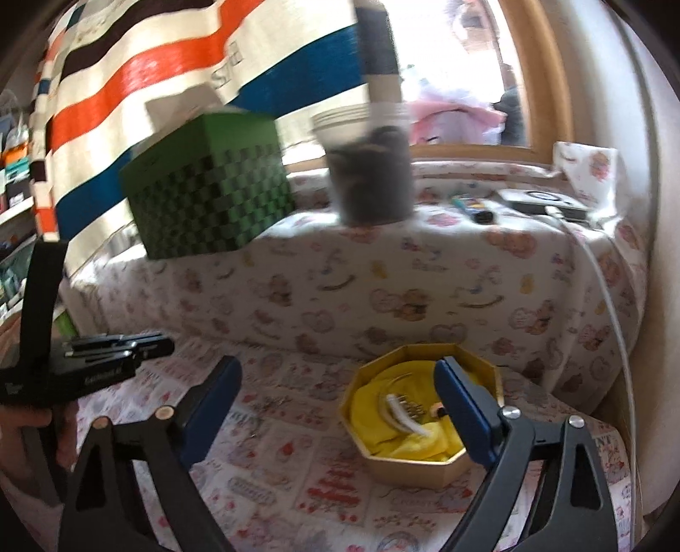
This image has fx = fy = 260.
The depth of point x=304, y=107 is 9 inches.
Point x=159, y=207 and point x=527, y=338 sit about 16 inches from each other.
As the crow flies, point x=352, y=186 to point x=481, y=112 is 11 inches.
As the crow flies, point x=200, y=119 to point x=146, y=398 is 12 inches.
Comparing how far point x=200, y=119 and point x=146, y=398 are from the camera, the nearer is point x=200, y=119.
From the lens, point x=527, y=338 is about 8 inches away.
